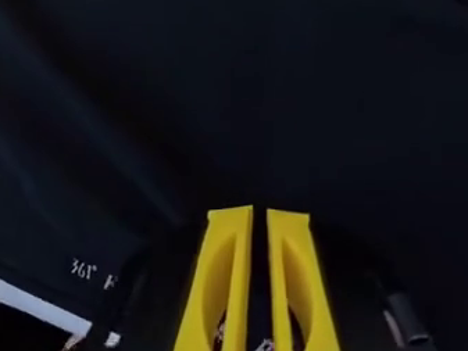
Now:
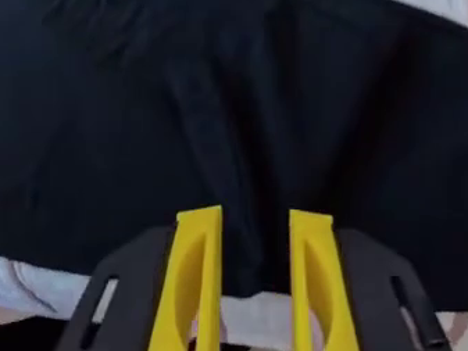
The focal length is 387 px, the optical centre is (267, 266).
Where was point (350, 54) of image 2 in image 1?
[449, 111]
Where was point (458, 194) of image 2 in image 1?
out of view
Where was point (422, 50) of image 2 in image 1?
out of view
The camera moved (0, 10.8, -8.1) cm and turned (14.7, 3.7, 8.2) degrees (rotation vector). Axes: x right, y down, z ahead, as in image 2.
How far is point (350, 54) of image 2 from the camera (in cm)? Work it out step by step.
In image 1: (449, 111)
Lens distortion: too large to triangulate
Depth ~ 23.4 cm
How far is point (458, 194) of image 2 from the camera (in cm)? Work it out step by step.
In image 1: out of view, so can't triangulate
Depth ~ 23.4 cm
